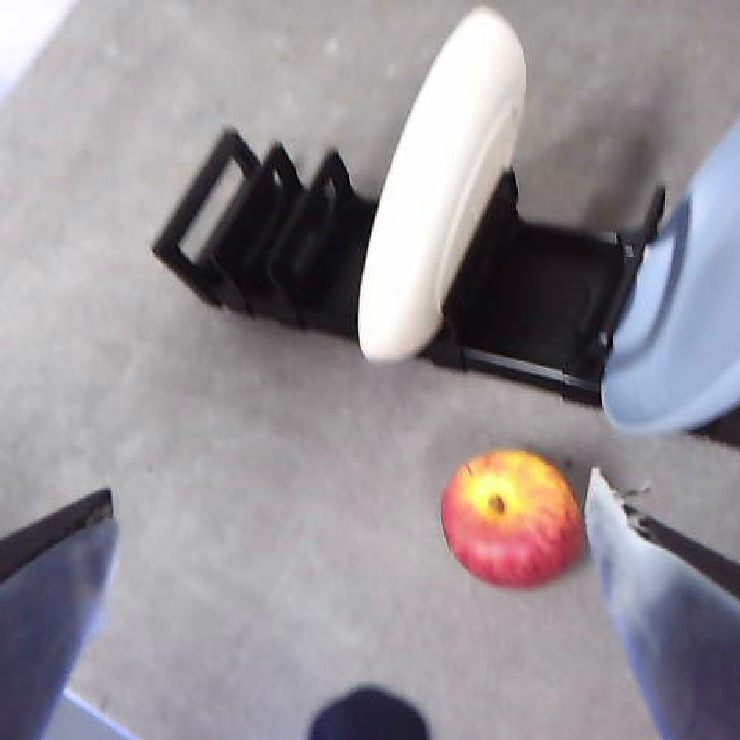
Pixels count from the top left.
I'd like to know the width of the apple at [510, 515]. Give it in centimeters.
6.9
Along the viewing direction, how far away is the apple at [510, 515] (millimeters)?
358
